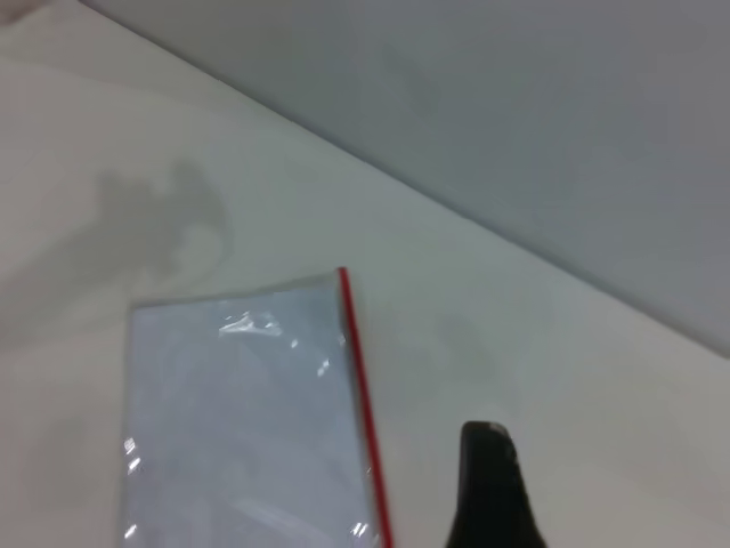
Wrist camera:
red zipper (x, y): column 363, row 400
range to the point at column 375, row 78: 0.713 m
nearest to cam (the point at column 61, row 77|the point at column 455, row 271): the point at column 455, row 271
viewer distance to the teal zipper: not in view
